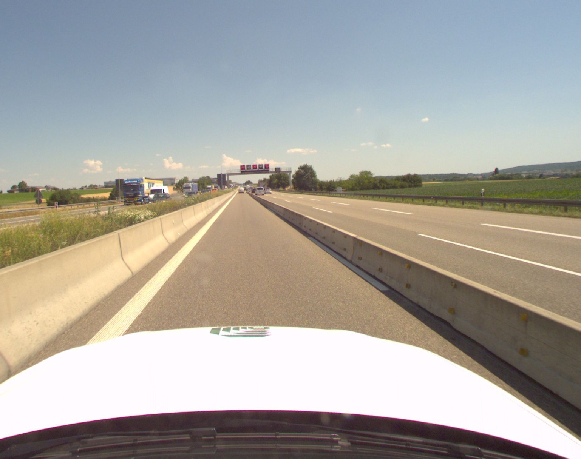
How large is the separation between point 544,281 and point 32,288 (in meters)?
7.28

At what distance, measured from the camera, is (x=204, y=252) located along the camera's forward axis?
351 inches

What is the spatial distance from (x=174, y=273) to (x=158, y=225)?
10.5ft

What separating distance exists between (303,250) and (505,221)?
36.6 feet

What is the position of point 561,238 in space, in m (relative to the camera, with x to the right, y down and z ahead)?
(7.43, 0.16, 11.66)

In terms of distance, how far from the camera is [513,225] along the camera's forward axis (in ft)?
49.1

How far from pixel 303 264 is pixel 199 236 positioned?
5296 mm

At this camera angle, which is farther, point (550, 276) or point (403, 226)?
point (403, 226)

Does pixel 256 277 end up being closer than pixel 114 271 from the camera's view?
No

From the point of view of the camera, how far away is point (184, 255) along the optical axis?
8400 millimetres

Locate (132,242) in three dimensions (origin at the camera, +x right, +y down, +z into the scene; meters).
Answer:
(-3.16, 0.27, 6.96)

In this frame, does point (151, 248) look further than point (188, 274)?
Yes

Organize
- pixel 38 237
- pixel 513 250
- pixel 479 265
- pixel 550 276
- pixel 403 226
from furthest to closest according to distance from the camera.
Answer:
pixel 403 226
pixel 513 250
pixel 479 265
pixel 550 276
pixel 38 237

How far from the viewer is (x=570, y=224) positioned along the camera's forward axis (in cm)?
1530

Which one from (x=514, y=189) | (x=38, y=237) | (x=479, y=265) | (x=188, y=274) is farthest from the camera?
(x=514, y=189)

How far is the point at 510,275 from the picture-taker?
6982 millimetres

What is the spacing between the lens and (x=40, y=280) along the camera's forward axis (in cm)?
369

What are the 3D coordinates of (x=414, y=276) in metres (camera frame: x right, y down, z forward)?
(1.58, 0.58, 5.25)

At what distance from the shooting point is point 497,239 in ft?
38.0

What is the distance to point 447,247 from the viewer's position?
9977mm

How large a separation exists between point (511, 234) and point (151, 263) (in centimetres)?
1073

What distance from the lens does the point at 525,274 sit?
7.05 metres

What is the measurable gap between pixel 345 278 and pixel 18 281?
4.74 metres
